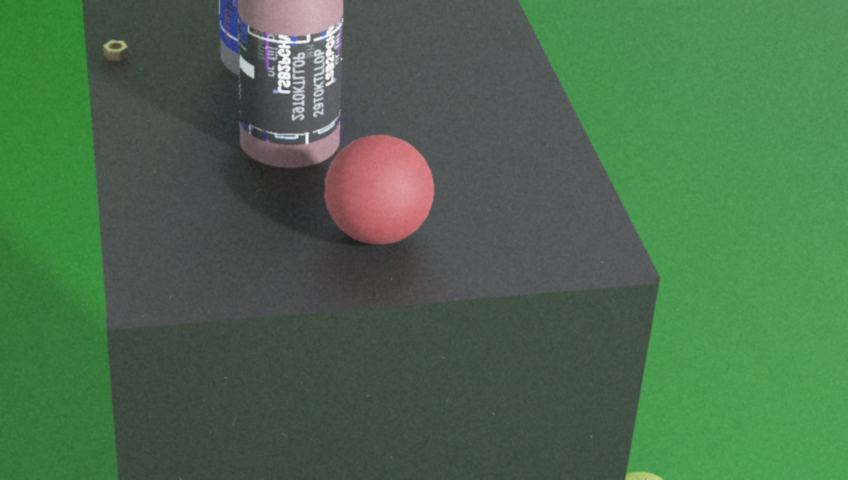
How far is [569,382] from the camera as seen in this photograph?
88.0 centimetres

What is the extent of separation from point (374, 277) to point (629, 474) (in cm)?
90.4

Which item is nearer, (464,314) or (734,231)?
(464,314)

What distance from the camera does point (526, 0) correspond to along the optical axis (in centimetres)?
264.6

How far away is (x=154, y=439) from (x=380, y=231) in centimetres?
15.8

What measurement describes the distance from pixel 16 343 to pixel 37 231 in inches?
8.64

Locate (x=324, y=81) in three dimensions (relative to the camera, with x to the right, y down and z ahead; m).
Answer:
(-0.054, -0.086, 0.896)

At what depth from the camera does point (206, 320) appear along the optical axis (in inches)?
31.77

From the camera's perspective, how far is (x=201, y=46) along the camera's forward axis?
3.355 feet

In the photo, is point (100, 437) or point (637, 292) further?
point (100, 437)

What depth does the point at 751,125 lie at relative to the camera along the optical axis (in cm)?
237.3

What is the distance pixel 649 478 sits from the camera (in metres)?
1.676

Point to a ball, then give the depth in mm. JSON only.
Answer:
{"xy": [379, 189], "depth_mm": 828}

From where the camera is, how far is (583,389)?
2.903 ft

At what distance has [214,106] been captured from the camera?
0.967 meters

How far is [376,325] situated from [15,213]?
1.373 meters

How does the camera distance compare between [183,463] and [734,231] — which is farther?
[734,231]

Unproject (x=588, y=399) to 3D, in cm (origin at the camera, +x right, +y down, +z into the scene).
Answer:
(8.9, 8.6, 89.0)
